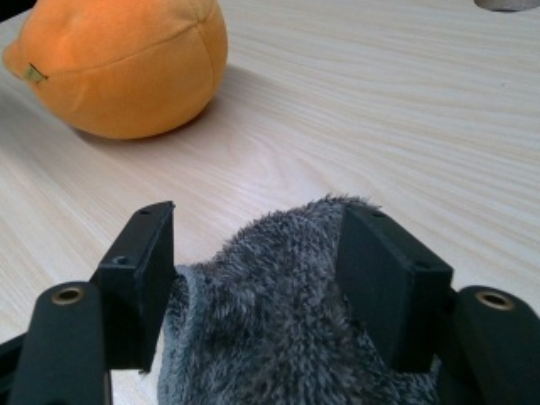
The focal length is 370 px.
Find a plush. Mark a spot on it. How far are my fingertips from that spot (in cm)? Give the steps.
Where the fingertips would meet: at (249, 223), depth ~ 11.2 cm
Plush: at (117, 61), depth ~ 21.3 cm
Ahead = object depth - fingertip depth = 21.3 - 11.2 = 10.1 cm
Right of the fingertips ~ -6.9 cm
Down from the fingertips ~ -8.8 cm
Straight-line distance = sqrt(ahead**2 + right**2 + down**2) = sqrt(10.1**2 + (-6.9)**2 + (-8.8)**2) = 15.1 cm
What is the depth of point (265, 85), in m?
0.291
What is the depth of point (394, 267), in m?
0.074
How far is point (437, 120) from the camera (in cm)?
22.8
